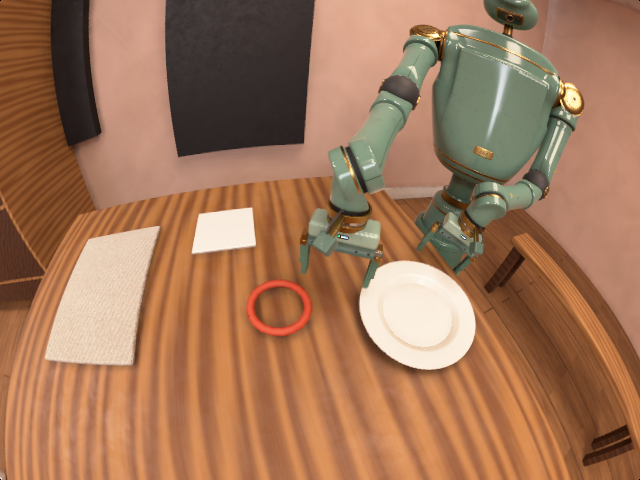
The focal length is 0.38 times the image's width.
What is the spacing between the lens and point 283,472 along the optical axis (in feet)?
0.732

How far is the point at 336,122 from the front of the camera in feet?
5.466

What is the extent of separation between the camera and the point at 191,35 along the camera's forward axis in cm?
89.3

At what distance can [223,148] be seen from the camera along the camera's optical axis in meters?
1.462

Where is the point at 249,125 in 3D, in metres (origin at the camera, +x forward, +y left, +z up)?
(1.416, 0.464, 0.754)

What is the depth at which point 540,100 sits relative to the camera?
377 mm

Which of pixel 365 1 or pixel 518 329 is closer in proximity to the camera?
pixel 365 1

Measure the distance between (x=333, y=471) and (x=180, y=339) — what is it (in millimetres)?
338

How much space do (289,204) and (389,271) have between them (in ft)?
1.170

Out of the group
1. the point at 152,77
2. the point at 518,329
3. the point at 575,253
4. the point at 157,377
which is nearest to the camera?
the point at 157,377

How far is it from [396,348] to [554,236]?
3.576 m

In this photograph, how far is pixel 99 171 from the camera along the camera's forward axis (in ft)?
4.086

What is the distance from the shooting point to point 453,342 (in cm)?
38.1

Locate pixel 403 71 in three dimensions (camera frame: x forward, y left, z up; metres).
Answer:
(0.434, -0.191, 0.386)

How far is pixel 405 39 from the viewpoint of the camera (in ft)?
4.242

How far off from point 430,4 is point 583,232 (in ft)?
10.137

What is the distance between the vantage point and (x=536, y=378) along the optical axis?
36.49 inches

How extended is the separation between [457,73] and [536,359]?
1789 mm

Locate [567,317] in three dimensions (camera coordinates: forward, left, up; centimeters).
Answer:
(126.0, -223.9, -70.1)

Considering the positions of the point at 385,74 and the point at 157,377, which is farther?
the point at 385,74

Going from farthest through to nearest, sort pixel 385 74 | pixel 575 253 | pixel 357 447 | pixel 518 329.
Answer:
pixel 575 253 → pixel 385 74 → pixel 518 329 → pixel 357 447

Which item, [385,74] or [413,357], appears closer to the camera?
[413,357]

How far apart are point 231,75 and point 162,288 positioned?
133.3cm
